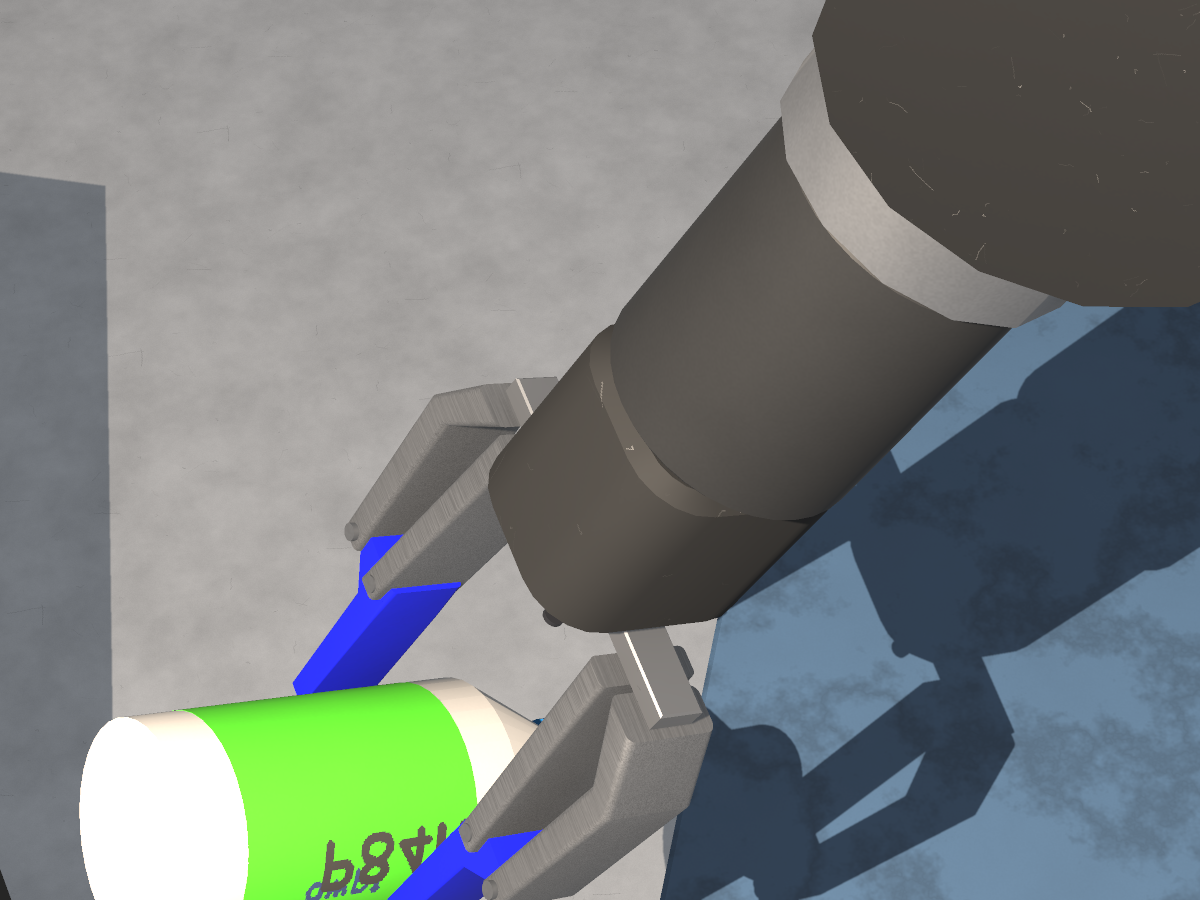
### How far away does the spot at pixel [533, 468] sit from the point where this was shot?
60.2 centimeters

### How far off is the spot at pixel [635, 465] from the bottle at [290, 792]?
15.0 centimeters

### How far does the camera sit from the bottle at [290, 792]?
67.3 centimeters

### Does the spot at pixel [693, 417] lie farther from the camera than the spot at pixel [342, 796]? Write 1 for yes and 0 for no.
0

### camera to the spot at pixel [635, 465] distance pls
57.4 centimeters

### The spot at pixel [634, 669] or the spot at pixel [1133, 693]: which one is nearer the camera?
The spot at pixel [634, 669]

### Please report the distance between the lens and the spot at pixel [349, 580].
222.1 centimeters

